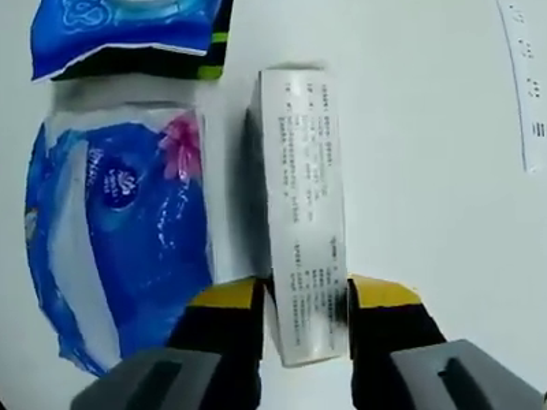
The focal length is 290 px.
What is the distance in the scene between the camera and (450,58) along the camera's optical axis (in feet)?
0.532

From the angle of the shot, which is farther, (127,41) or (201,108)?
(201,108)

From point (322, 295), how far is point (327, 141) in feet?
0.189

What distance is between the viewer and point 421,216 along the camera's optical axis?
17.3cm

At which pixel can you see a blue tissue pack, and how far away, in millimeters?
(119, 227), 99 millimeters

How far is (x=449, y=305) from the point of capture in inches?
7.36

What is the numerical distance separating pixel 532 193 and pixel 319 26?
0.242 metres

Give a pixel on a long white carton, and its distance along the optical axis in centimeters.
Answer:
(302,207), 9.9 centimeters

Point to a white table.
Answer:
[454,145]

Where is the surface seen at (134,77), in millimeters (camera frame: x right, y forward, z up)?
(-83, 141, 69)

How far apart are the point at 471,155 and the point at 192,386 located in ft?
0.705

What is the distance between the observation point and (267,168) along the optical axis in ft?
0.313

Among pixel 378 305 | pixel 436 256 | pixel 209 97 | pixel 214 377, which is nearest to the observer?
pixel 214 377

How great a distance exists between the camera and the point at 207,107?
14.9cm

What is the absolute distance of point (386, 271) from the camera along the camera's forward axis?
17.5 centimetres

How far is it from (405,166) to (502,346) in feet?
0.809

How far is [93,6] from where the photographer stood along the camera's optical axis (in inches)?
3.80

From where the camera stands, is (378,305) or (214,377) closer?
(214,377)

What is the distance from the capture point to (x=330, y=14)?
0.149m

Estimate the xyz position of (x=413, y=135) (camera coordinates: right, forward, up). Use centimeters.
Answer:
(9.0, 16.6, 4.2)
